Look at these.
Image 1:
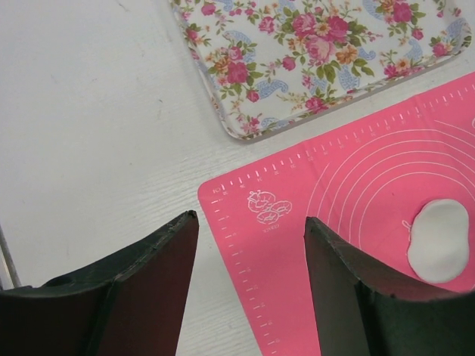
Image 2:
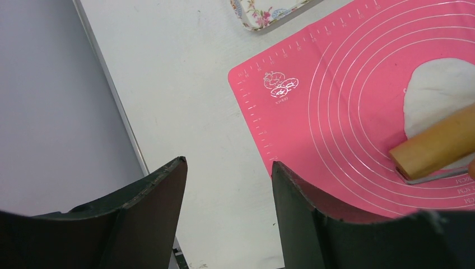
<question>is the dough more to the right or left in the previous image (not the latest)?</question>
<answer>right</answer>
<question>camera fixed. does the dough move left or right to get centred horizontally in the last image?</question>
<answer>left</answer>
